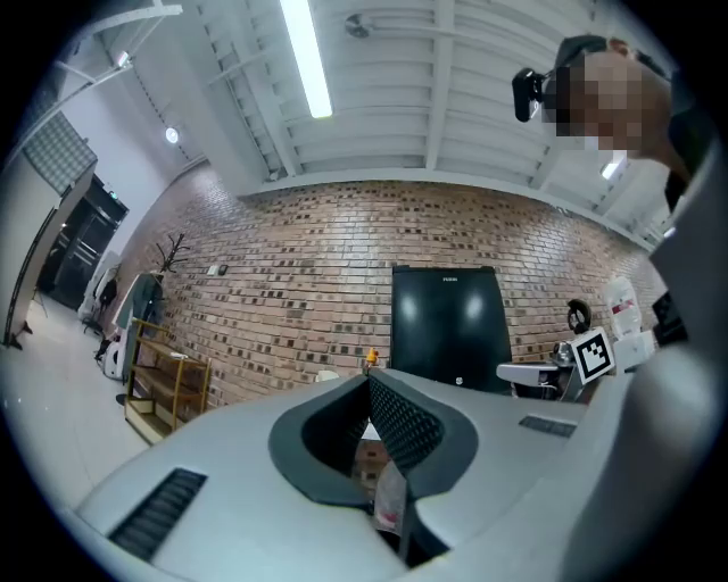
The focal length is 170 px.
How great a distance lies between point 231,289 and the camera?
3.723ft

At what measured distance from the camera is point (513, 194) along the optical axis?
1387mm

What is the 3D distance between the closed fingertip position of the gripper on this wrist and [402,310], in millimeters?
481

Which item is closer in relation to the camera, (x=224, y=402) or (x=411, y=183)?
(x=224, y=402)

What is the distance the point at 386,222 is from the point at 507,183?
5.457ft

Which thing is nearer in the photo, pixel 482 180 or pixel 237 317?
pixel 237 317

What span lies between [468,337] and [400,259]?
2.379ft

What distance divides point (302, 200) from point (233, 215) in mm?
854

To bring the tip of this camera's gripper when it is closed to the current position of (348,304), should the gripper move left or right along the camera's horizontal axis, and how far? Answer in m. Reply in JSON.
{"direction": "left", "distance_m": 0.113}

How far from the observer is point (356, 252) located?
1.176 m

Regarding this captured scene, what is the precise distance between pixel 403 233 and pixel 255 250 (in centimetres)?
120.5

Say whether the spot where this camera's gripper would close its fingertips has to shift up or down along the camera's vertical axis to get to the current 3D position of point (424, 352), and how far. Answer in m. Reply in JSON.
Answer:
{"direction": "down", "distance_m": 0.146}

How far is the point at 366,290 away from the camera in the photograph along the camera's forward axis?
1052 millimetres

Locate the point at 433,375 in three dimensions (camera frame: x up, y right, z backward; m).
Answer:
(-0.263, 0.206, -0.472)

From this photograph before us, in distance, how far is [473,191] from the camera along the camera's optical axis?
4.618ft

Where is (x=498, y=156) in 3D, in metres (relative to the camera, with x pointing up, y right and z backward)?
(1.544, 1.531, -1.388)

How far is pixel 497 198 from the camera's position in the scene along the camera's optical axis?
1.361 metres

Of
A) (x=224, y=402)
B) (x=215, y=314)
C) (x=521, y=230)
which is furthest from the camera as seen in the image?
(x=521, y=230)

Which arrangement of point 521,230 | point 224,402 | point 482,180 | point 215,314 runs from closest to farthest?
point 224,402
point 215,314
point 521,230
point 482,180

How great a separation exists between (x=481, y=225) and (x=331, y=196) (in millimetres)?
1350

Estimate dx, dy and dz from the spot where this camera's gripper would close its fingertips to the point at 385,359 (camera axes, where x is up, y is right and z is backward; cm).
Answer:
(-32.0, 9.2, -76.0)

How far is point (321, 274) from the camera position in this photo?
1126mm

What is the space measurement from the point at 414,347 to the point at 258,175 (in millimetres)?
2398

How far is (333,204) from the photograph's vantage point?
142.4cm

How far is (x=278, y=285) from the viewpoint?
3.655ft

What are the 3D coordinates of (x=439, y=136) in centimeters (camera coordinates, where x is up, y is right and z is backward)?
(149.0, 71.5, -127.1)

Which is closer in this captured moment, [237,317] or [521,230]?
[237,317]
